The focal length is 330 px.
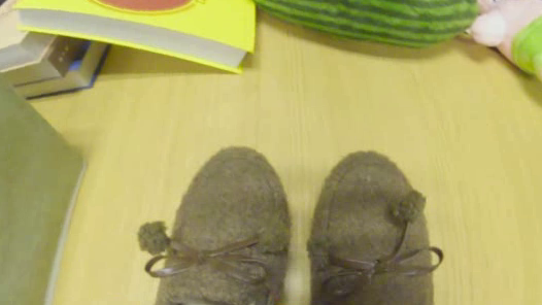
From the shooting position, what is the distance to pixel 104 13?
0.912 feet

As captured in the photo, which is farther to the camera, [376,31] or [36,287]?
[376,31]

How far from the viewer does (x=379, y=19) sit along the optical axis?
31.6 centimetres

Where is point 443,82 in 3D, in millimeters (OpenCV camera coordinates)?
(214, -99, 354)

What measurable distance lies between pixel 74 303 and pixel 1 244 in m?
0.091

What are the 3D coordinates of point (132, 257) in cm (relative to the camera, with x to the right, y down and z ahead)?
(-11.3, 10.0, 24.5)

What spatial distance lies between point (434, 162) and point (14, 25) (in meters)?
0.504

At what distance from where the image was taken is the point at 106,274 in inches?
9.27

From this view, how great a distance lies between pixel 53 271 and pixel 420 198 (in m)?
0.308

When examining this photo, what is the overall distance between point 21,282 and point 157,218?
0.137m

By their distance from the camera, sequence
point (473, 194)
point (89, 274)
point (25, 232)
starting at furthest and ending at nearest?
point (473, 194) > point (89, 274) > point (25, 232)

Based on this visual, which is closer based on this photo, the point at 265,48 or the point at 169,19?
the point at 169,19

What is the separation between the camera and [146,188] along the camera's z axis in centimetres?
28.5

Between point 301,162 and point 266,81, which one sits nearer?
point 301,162

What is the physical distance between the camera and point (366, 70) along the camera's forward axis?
36.6cm

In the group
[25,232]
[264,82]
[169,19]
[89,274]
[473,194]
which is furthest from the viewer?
[264,82]

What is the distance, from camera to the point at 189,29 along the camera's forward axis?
314 mm

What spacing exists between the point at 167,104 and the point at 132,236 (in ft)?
0.550

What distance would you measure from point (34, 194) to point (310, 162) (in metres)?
0.242

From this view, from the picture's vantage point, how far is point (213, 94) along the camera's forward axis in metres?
0.349

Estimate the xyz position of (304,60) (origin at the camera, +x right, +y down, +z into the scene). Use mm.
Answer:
(43, -124, 377)

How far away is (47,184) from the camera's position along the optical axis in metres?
0.240

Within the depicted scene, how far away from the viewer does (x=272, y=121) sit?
12.78 inches
